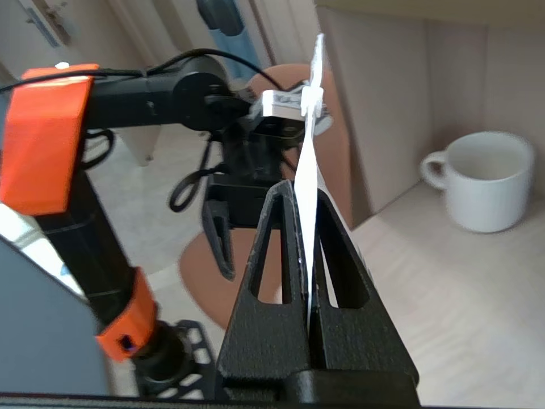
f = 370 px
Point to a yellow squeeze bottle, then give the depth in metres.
no yellow squeeze bottle visible
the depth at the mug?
roughly 0.410 m
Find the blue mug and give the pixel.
no blue mug in this image
